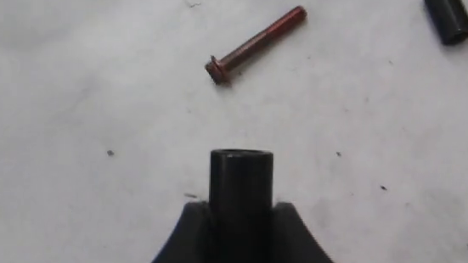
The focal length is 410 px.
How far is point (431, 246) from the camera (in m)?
0.220
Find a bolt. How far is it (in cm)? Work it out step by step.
Location: (218, 69)
Endpoints: (211, 76), (296, 6)
Size in the image = sqrt((296 - 211)**2 + (76 - 6)**2) = 110 px
Actual size ~ 7.0 cm
Depth = focal length * actual size / size in the image = 410 * 7.0 / 110 = 26.1 cm
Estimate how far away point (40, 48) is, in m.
0.320
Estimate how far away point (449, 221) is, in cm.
22.1
